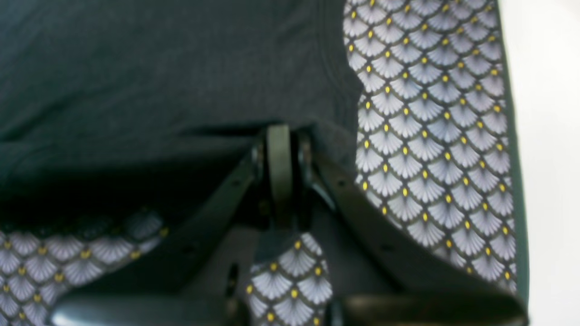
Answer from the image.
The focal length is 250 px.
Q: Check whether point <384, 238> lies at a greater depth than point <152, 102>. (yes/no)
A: No.
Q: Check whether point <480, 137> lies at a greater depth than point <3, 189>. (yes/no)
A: Yes.
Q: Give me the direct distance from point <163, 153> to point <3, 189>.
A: 12.4 cm.
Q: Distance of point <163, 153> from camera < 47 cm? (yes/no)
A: Yes.
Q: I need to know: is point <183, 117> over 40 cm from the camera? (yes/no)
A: No.
